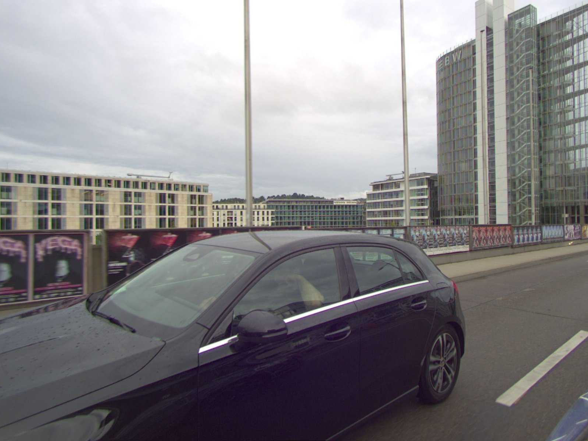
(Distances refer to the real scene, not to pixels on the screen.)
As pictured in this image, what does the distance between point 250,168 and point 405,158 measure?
5.77m

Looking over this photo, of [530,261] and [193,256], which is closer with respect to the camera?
[193,256]

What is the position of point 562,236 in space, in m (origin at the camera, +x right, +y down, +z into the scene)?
(14.55, 0.83, 19.68)

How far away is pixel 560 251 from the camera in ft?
52.2

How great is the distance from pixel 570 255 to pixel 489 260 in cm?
614

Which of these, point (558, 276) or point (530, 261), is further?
point (530, 261)

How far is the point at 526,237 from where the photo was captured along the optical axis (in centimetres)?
1623

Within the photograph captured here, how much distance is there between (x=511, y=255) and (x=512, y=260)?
2.14 m

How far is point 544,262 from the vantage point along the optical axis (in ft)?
41.9

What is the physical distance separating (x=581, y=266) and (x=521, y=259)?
1.65 m

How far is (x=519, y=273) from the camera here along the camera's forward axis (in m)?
10.3

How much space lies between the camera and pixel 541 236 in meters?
17.5

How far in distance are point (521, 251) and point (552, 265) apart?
157 inches

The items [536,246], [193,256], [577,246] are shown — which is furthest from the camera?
[577,246]

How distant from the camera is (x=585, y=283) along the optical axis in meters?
8.59

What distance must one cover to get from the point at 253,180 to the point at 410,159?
5882 millimetres

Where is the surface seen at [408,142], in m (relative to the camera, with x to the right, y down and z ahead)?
(3.51, -2.34, 11.21)

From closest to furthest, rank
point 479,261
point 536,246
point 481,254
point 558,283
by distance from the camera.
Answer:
1. point 558,283
2. point 479,261
3. point 481,254
4. point 536,246

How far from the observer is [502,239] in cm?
1453

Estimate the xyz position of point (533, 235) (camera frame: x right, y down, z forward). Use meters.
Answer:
(11.08, 0.64, 16.76)

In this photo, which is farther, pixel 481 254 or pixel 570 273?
pixel 481 254

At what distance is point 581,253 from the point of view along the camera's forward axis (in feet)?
54.0

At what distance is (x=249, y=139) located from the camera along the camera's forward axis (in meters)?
7.40
